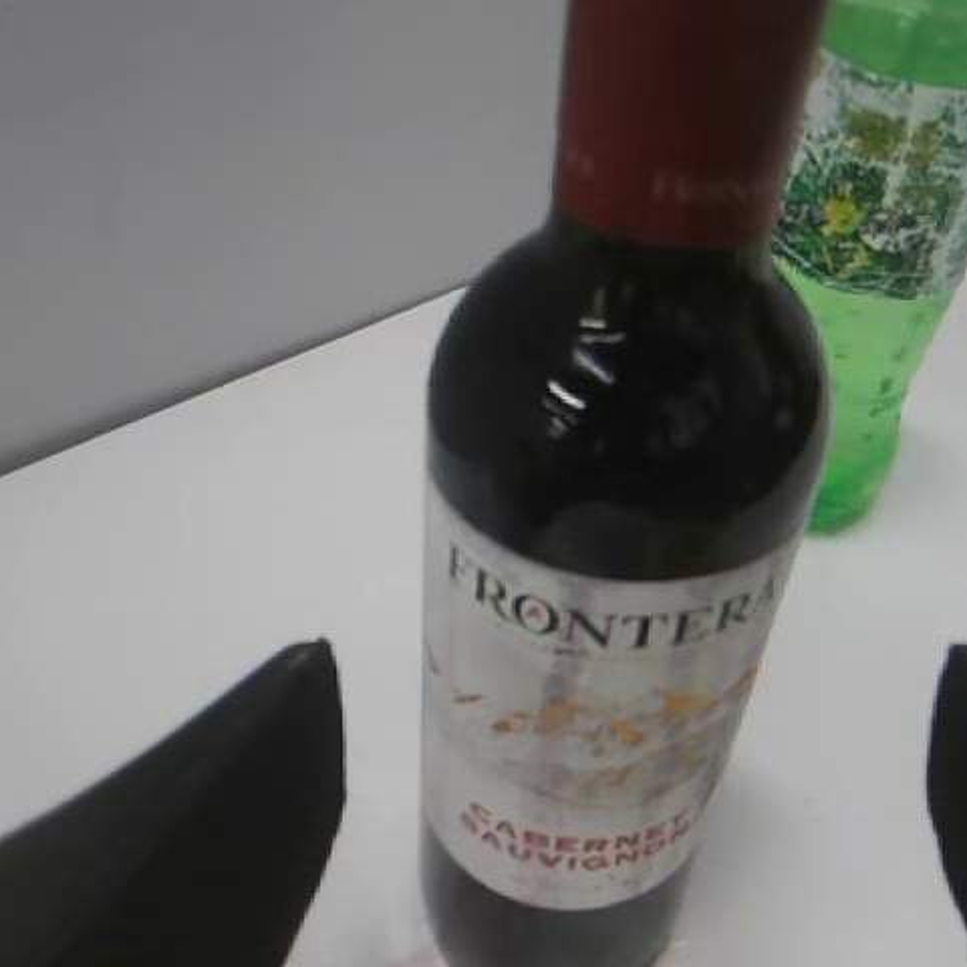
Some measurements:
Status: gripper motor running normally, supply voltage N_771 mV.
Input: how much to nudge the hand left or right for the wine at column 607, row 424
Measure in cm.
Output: 0.3 centimeters to the left
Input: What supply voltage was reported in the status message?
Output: N_771 mV
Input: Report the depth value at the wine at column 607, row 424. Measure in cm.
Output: 11.8 centimeters
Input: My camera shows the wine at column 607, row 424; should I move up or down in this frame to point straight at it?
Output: Up
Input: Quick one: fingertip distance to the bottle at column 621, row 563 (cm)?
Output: 1.9 centimeters
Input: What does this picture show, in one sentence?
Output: It shows a bottle of Frontera Cabernet Sauvignon between two dark gripper fingers, with a green bottle behind it on a white surface.
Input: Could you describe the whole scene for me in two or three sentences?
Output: A dark wine bottle with a red neck wrap and a pale Frontera Cabernet Sauvignon label stands on a white surface. Behind it is a green see-through bottle with a worn label, and a plain grey surface fills the background. Dark gripper fingers reach in from the left and right edges.
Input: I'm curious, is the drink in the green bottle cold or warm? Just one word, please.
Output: Unknown
